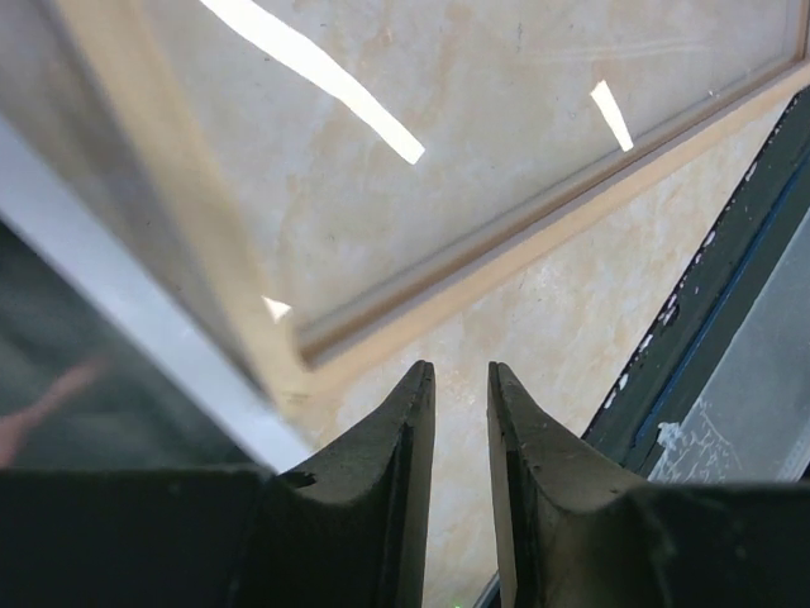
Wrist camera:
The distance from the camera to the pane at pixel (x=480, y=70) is nine inches.
